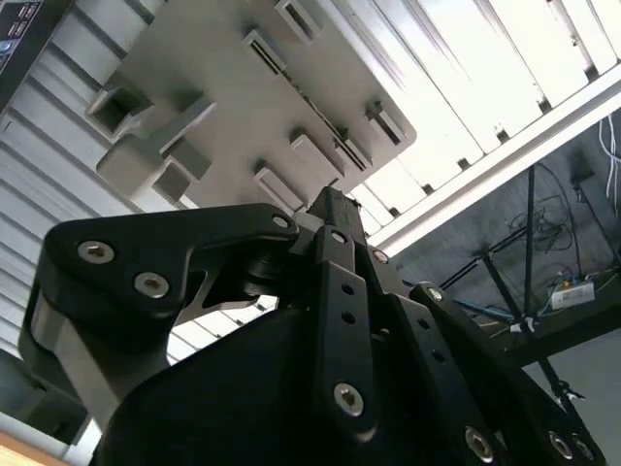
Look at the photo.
the surface at (555, 91) z-depth (cm)	32.2
the surface at (510, 427) range from camera (cm)	8.6
distance from camera to the surface at (604, 249) (cm)	138.1
the surface at (483, 199) to the surface at (510, 427) dist (cm)	133.6
farther from viewpoint the surface at (532, 159) vs the surface at (140, 16)	surface at (532, 159)
real distance the surface at (157, 142) to the surface at (532, 159) (cm)	32.1
